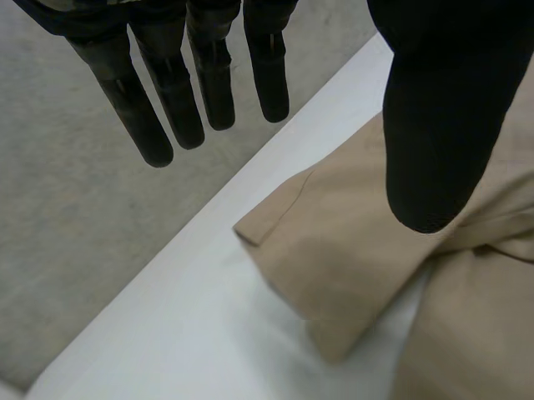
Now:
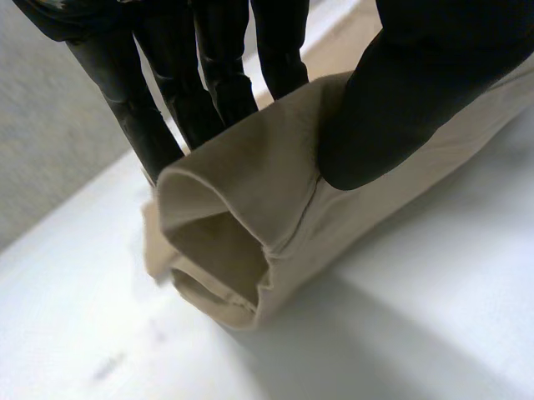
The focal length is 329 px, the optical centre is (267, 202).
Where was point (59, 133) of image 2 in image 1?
[156, 216]
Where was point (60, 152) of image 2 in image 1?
[158, 237]
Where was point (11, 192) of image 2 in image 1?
[113, 289]
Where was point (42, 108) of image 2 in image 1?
[138, 193]
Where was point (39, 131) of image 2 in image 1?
[136, 217]
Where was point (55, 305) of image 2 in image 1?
out of view
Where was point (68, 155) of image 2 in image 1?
[166, 238]
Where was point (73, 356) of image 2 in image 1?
out of view
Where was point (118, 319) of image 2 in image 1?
out of view
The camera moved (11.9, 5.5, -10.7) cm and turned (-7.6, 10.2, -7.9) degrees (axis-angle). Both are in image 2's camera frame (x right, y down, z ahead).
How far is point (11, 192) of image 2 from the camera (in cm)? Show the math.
Match in image 1: (113, 289)
Lens distortion: small
Without the rotation = (113, 289) rotated by (7.6, -10.2, 7.9) degrees = (30, 223)
Parallax in y = 223 − 192 = 31 px
Pixels from centre = 223 − 202 = 21 px
Depth = (focal length × move down − pixels from centre × move ahead) / parallax = (329 × 5.5 − 21 × (-10.7)) / 31 = (1809.5 − (-224.7)) / 31 = 2034.2 / 31 = 65.6 cm
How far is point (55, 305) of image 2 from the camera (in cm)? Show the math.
Match in image 1: out of view, so can't triangulate
Estimated depth ≈ 36.9 cm
